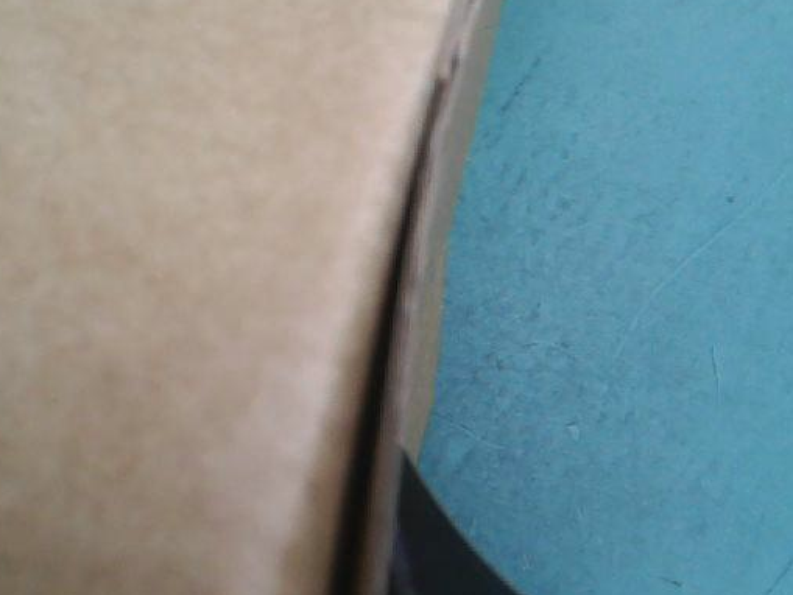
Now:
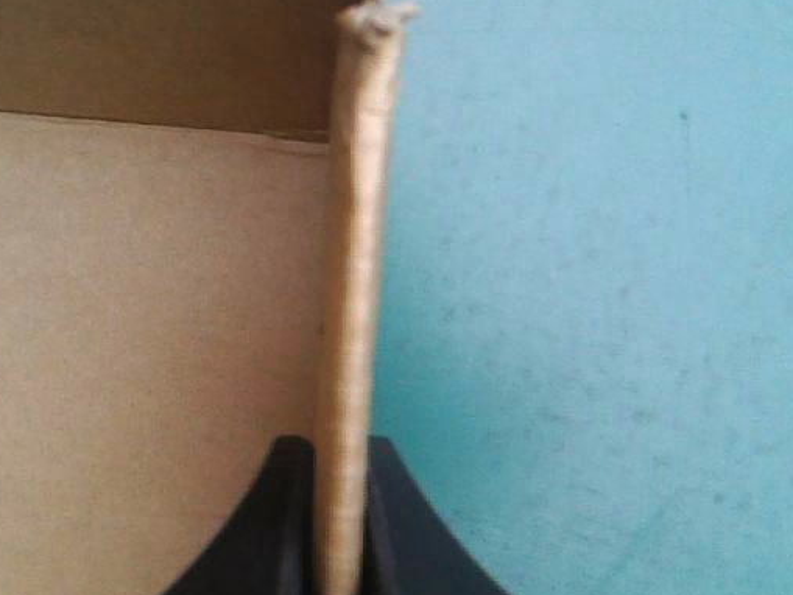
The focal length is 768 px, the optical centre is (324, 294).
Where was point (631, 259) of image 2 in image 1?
out of view
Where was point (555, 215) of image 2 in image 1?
out of view
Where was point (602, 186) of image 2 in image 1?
out of view
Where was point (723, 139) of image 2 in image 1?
out of view
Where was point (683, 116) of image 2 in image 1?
out of view
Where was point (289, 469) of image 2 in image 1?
on the gripper
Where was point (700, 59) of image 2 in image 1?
out of view
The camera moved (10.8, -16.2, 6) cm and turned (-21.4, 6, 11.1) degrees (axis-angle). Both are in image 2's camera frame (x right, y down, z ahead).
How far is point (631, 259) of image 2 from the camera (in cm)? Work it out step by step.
In image 1: out of view, so can't triangulate
Estimated depth ~ 16.4 cm
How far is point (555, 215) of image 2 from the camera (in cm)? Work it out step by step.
In image 1: out of view, so can't triangulate
Estimated depth ~ 16.4 cm
